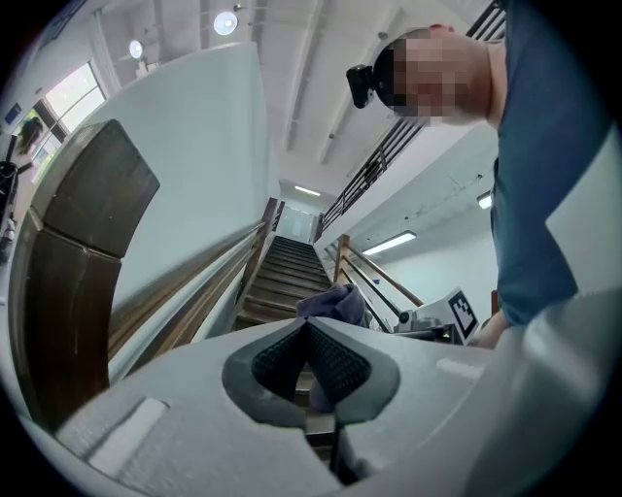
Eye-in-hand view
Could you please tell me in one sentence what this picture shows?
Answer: A fisheye view past a gripper's dark jaws shows a staircase going up inside a white-walled building, with a person leaning in on the right.
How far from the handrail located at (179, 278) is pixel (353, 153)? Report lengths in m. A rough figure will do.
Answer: Approx. 6.0 m.
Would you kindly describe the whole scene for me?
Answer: The photo is taken indoors through a very wide lens, with a pale gripper and its dark textured jaws in the foreground. Beyond it, a flight of stairs with railings rises between white walls beneath a high ceiling with lights. A person in a dark blue top, with a black device strapped to their head, leans in from the right, and a window is visible at the left.
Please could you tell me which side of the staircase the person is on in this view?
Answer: The person is to the right of the staircase.
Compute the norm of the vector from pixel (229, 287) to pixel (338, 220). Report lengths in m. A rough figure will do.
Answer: Approx. 2.2 m.
